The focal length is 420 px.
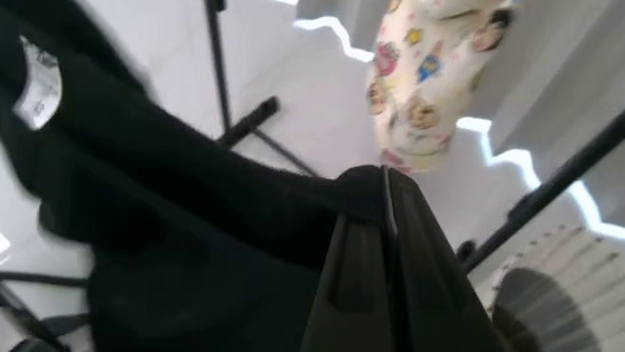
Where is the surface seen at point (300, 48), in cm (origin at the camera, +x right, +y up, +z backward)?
(-4.0, 42.2, -143.7)

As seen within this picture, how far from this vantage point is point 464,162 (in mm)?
1260

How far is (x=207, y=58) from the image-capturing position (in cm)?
137.9

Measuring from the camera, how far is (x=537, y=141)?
3.894 feet

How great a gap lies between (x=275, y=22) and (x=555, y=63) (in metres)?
0.897

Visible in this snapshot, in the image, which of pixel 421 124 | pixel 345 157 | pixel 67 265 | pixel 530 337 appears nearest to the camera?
pixel 421 124

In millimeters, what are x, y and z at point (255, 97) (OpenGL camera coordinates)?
(-171, 240, -1324)

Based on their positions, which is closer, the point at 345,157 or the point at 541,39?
the point at 541,39

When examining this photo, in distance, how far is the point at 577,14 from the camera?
0.936 metres

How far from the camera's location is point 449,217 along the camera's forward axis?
1.168 m

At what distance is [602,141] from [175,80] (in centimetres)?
115.3

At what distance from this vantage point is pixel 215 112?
4.180ft

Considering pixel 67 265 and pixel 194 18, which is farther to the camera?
pixel 194 18

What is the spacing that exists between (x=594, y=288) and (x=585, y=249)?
0.077 m

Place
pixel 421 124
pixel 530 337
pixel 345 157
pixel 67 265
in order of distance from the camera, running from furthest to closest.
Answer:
pixel 345 157 > pixel 67 265 > pixel 530 337 > pixel 421 124

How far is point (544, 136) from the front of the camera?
3.822 feet

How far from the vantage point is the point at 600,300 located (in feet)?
2.314

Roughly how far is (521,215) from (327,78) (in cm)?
87.3

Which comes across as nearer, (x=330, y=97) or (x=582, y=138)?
(x=582, y=138)

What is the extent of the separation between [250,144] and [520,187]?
31.85 inches

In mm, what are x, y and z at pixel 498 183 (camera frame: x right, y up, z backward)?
(555, -21, -1234)

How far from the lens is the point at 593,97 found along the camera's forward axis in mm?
1014

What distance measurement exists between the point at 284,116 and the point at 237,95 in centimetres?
15.8
